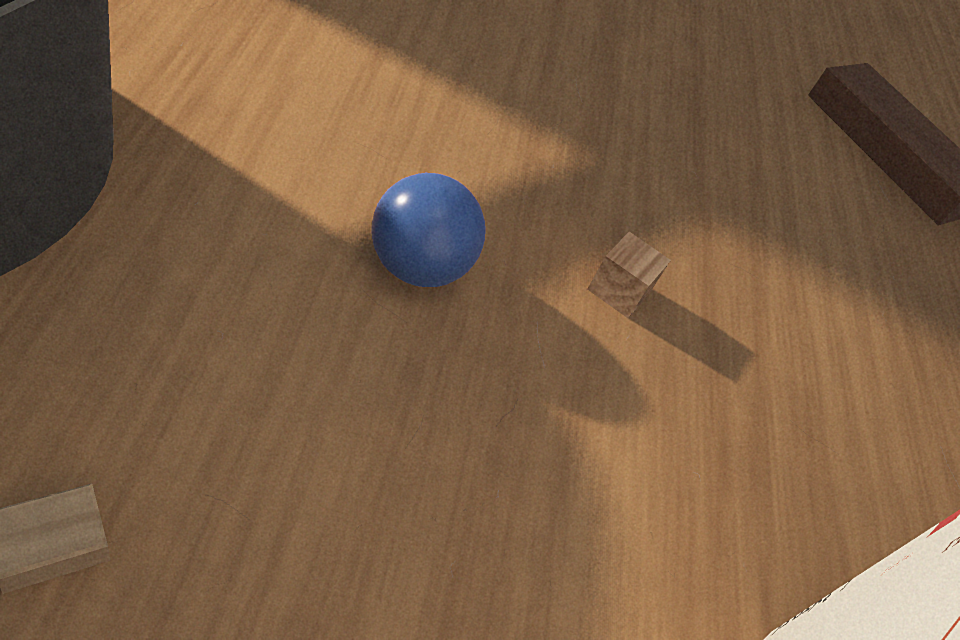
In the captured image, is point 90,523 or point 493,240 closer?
point 90,523

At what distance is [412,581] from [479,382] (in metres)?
0.080

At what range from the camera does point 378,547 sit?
26.0cm

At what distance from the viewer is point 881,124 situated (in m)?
0.470

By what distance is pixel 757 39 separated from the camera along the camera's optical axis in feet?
1.751

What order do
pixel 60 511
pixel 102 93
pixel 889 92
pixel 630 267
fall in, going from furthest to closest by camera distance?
pixel 889 92 > pixel 630 267 > pixel 102 93 > pixel 60 511

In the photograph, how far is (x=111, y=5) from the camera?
0.386m

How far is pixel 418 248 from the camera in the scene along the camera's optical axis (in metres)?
0.300

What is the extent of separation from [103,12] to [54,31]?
0.037 metres

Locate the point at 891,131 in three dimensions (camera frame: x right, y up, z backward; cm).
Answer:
(22.6, 10.4, -46.6)

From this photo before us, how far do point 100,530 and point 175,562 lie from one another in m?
0.023

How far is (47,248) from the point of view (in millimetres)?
295

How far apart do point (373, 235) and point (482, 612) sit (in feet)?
0.453

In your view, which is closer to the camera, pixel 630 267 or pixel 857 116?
pixel 630 267

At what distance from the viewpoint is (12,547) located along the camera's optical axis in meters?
0.221

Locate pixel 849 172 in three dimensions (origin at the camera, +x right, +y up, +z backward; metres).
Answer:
(0.203, 0.081, -0.465)

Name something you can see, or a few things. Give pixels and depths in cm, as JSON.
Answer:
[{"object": "ball", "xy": [428, 230], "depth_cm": 29.8}]

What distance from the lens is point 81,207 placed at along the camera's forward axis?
0.303 meters
